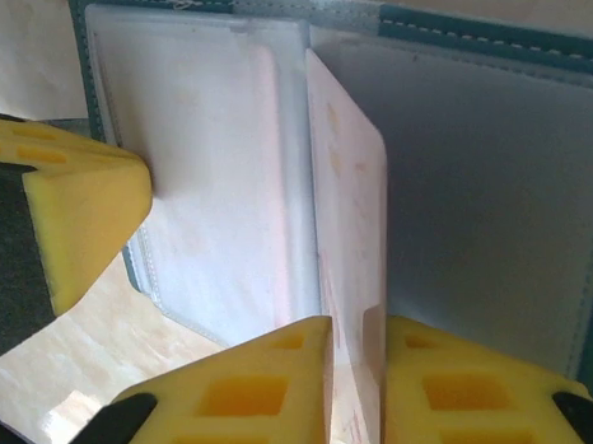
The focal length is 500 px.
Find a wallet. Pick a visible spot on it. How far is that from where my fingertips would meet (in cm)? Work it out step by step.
Where the fingertips would meet: pixel (356, 339), depth ≈ 9.3 cm
Wallet: pixel (507, 186), depth ≈ 9.2 cm
Ahead = object depth − fingertip depth = 9.2 − 9.3 = -0.1 cm
Right of the fingertips ≈ 2.8 cm
Down from the fingertips ≈ -2.9 cm
Total distance = √(ahead² + right² + down²) = √((-0.1)² + 2.8² + (-2.9)²) = 4.0 cm
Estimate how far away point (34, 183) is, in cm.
10.2
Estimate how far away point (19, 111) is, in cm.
18.0
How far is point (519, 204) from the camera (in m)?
0.092
